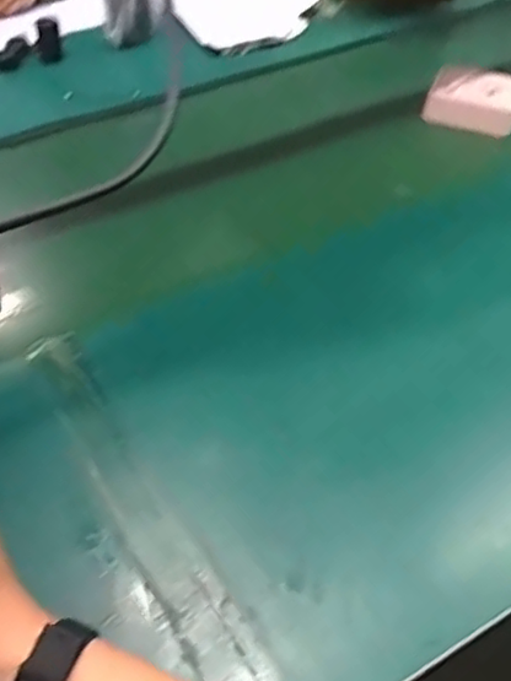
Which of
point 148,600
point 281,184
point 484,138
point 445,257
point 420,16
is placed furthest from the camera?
point 420,16

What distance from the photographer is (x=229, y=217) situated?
3.109ft

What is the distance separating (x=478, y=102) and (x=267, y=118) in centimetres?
31.3

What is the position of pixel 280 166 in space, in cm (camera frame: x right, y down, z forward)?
(3.2, -23.1, 97.5)

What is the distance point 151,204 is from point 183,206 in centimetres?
4.2

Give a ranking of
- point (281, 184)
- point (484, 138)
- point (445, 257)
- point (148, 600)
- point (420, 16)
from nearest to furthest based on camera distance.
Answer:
point (148, 600)
point (445, 257)
point (281, 184)
point (484, 138)
point (420, 16)

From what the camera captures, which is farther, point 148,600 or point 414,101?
point 414,101

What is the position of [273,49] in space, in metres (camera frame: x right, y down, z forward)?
(0.027, -0.473, 1.203)

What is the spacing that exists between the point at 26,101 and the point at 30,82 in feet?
0.197

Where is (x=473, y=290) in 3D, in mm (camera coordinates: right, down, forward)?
(250, -58, 863)

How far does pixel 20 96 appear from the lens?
1083mm

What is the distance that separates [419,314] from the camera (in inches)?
34.16

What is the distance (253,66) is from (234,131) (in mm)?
116

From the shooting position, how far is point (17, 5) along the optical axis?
4.197 ft

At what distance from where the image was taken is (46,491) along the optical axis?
2.030 ft

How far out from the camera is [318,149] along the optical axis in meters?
1.000

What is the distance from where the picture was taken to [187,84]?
3.715ft

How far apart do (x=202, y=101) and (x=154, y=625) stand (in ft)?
2.668

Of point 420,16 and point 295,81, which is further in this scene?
point 420,16

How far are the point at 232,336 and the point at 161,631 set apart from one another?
0.371 meters

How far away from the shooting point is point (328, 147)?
3.294ft

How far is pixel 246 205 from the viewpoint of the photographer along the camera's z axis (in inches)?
37.53

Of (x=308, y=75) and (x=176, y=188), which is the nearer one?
(x=176, y=188)
